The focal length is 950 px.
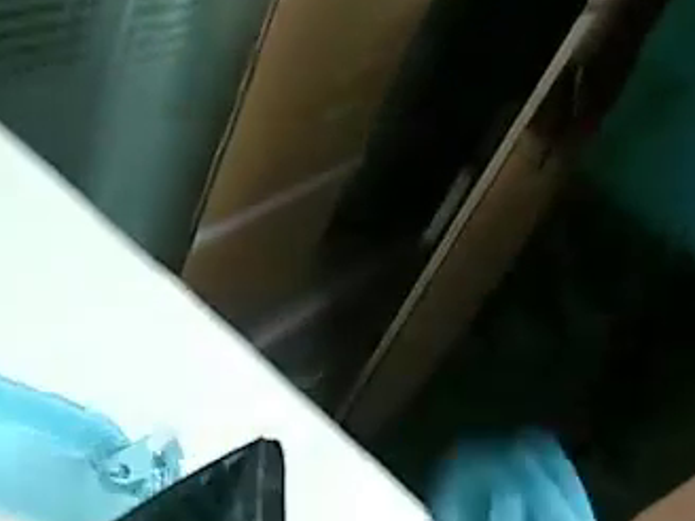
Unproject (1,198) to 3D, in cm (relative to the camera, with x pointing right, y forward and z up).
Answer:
(-21.7, 60.3, 3.9)

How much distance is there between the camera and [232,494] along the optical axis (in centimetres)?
12.2

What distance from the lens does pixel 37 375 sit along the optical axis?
0.510 m

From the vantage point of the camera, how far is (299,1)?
54.72 inches

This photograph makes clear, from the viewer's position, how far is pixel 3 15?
1006 mm

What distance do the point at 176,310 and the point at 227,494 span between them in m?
0.478

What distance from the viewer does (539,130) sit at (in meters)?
1.258

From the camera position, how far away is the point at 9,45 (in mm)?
1035

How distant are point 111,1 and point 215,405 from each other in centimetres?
71.1

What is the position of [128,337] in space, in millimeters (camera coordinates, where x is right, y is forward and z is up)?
(-128, 557, -45)

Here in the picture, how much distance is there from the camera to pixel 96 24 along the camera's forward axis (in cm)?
112.1

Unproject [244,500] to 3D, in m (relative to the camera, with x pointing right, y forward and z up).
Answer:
(-0.014, 0.124, -0.032)

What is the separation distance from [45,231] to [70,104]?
0.612m

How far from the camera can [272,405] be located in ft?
1.851

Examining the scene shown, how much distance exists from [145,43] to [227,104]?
0.799 feet

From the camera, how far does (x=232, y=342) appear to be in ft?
1.940
